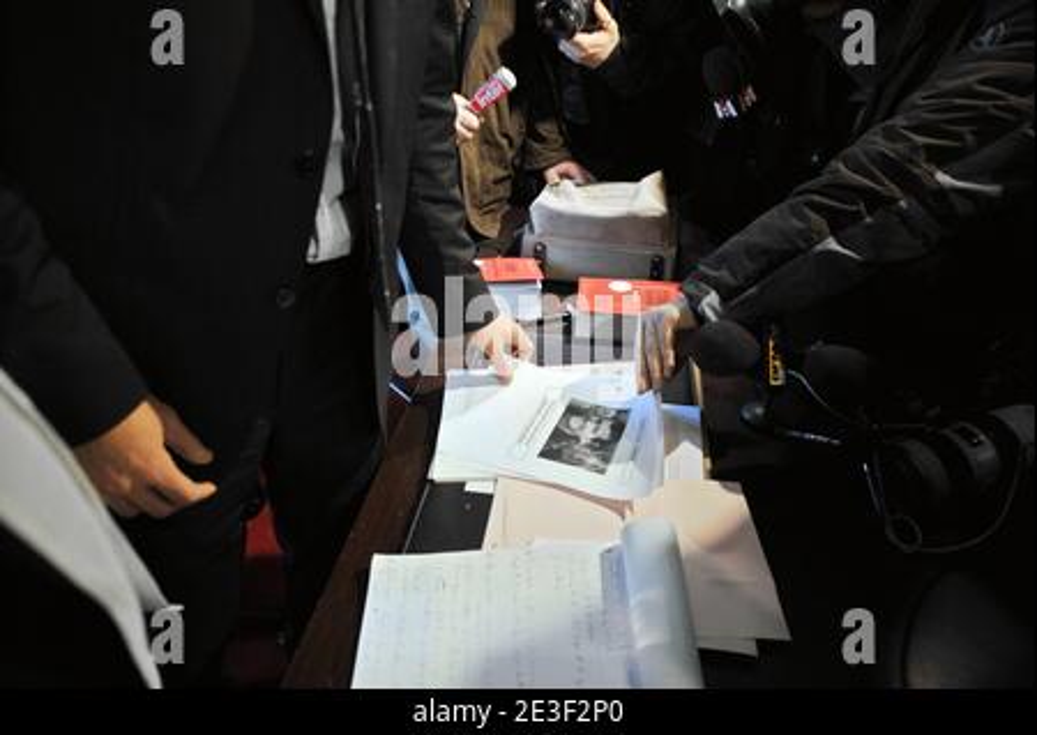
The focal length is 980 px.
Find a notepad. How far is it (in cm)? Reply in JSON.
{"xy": [533, 616], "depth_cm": 73.6}
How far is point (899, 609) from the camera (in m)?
0.750
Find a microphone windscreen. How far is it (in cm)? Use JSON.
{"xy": [724, 349], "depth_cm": 90.1}
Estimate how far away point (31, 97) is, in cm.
70.9
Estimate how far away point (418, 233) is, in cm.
98.0
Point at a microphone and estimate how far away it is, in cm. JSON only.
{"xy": [816, 397], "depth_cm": 91.4}
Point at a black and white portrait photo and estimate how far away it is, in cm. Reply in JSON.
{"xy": [586, 436], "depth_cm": 93.2}
